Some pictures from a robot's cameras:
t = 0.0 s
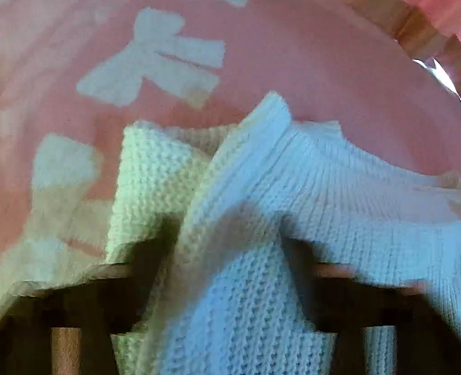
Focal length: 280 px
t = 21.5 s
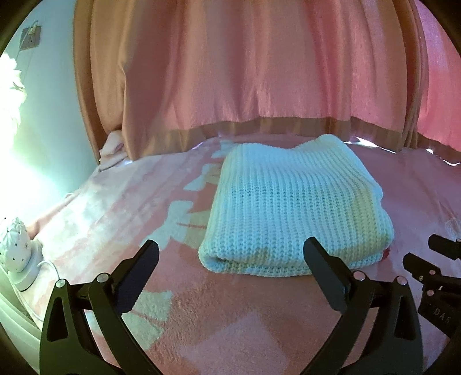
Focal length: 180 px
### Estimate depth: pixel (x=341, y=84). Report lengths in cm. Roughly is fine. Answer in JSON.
{"result_cm": 34}

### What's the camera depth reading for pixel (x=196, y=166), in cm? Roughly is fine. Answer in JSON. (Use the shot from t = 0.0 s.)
{"result_cm": 13}

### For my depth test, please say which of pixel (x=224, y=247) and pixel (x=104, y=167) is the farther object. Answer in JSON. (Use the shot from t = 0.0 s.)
{"result": "pixel (x=104, y=167)"}

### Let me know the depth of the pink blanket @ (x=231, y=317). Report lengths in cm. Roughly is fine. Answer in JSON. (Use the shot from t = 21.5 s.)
{"result_cm": 14}

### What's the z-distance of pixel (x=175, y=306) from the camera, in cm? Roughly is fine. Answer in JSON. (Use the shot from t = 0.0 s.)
{"result_cm": 10}

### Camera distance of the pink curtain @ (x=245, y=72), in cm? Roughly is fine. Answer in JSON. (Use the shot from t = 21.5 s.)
{"result_cm": 38}

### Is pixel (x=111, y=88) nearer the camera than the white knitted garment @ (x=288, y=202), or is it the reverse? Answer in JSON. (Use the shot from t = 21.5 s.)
{"result": "white knitted garment @ (x=288, y=202)"}

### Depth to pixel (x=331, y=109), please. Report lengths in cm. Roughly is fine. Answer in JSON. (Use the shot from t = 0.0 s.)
{"result_cm": 23}

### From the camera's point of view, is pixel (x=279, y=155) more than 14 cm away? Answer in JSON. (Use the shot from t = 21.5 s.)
{"result": true}

